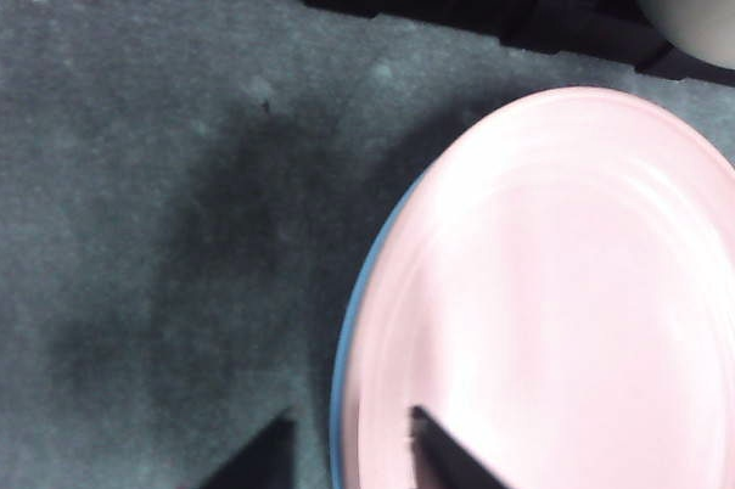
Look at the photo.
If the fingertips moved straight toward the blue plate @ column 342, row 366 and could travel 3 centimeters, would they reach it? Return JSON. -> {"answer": true}
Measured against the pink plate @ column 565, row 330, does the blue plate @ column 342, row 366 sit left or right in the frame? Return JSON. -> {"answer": "left"}
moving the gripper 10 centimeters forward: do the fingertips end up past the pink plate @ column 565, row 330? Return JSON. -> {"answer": true}
